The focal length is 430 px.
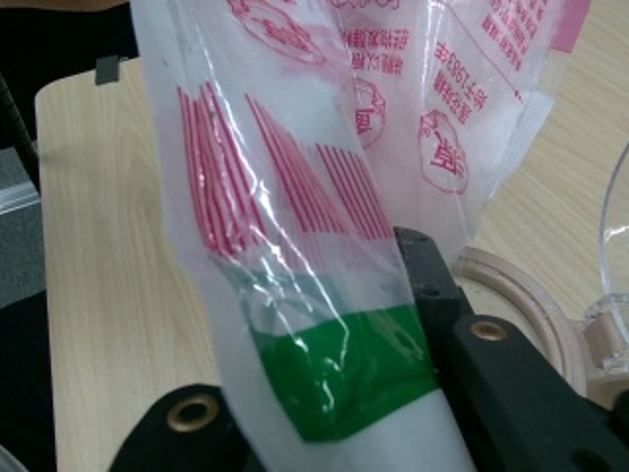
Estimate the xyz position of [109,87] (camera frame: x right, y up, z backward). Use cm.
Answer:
(-18.8, 13.7, -40.7)

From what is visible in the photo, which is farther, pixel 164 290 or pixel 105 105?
pixel 105 105

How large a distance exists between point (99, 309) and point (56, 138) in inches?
7.26

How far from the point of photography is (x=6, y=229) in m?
1.21

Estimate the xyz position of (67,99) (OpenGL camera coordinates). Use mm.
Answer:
(-221, 123, -401)

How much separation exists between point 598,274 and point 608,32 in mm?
289

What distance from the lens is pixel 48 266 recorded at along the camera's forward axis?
0.29 meters

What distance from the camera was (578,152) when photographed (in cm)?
29.5

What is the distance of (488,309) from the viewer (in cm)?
12.9

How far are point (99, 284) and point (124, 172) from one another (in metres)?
0.10

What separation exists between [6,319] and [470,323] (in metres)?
0.41

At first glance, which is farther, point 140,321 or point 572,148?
point 572,148

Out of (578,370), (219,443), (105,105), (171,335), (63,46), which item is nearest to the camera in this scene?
(219,443)

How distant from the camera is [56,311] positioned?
264mm

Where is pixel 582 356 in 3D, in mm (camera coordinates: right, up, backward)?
(79, -36, -119)

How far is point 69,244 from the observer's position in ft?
0.97

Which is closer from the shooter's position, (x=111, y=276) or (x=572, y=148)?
(x=111, y=276)

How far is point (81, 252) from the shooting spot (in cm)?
29.0

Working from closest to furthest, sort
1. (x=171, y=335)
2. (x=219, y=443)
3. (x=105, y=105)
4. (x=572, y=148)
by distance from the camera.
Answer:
1. (x=219, y=443)
2. (x=171, y=335)
3. (x=572, y=148)
4. (x=105, y=105)

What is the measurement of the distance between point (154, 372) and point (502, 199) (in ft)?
0.77

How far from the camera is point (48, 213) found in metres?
0.32

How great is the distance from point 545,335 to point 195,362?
0.18 m

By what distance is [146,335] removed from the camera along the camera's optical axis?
0.25 metres
